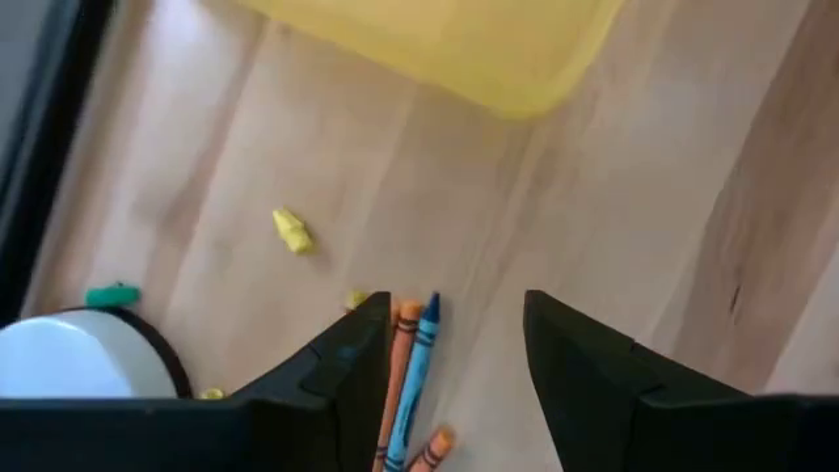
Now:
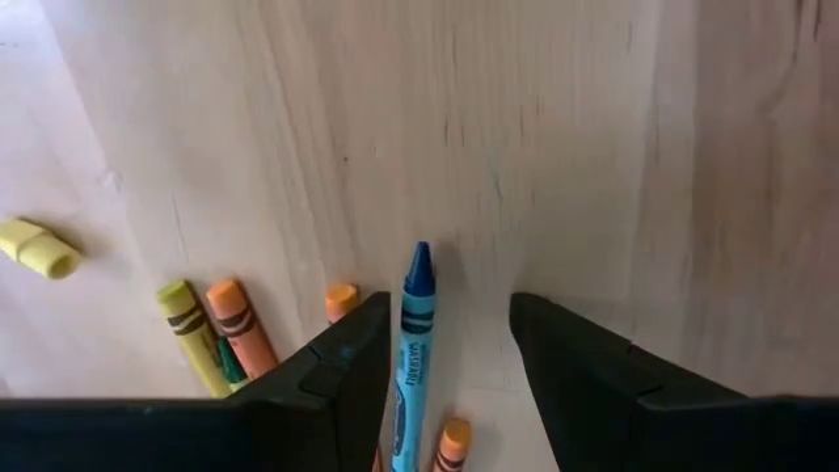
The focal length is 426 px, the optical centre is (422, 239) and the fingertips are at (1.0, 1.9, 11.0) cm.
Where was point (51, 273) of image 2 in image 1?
[298, 251]
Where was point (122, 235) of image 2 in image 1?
[344, 248]
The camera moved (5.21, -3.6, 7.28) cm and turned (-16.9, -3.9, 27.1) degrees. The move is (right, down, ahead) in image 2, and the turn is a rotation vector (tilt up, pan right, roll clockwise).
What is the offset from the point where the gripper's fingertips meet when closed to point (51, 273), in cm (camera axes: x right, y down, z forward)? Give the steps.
In image 1: (298, 251)
Lens distortion: small
Without the rotation = (298, 251) rotated by (16.9, 3.9, -27.1) degrees = (316, 178)
Shift in x = 316 − 51 = 265 px
Pixels from centre = 316 − 422 = -106 px
Depth = (focal length × move right − pixels from centre × move ahead) / shift = (426 × 5.21 − (-106) × 7.28) / 265 = (2219.46 − (-771.68)) / 265 = 2991.14 / 265 = 11.3 cm
Right of the camera ≈ -10.0 cm
Down from the camera ≈ 0.9 cm
From the fingertips = (right, down, depth) − fingertips = (-10.0, 0.9, 11.3) − (1.0, 1.9, 11.0) = (-11.0, -1.0, 0.3) cm
Between the fingers? no
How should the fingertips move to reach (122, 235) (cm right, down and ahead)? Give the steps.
In image 1: (344, 248)
Lens distortion: small
Without the rotation = (344, 248) rotated by (16.9, 3.9, -27.1) degrees = (354, 154)
Shift in x = 354 − 122 = 232 px
Pixels from centre = 354 − 422 = -68 px
Depth = (focal length × move right − pixels from centre × move ahead) / shift = (426 × 5.21 − (-68) × 7.28) / 232 = (2219.46 − (-495.04)) / 232 = 2714.5 / 232 = 11.7 cm
Right of the camera = (x − centre x) × depth / focal length = (122 − 422) × 11.7 / 426 = -8.2 cm
Down from the camera = (y − centre y) × depth / focal length = (235 − 239) × 11.7 / 426 = -0.1 cm
From the fingertips = (right, down, depth) − fingertips = (-8.2, -0.1, 11.7) − (1.0, 1.9, 11.0) = (-9.2, -2.0, 0.7) cm
Between the fingers? no
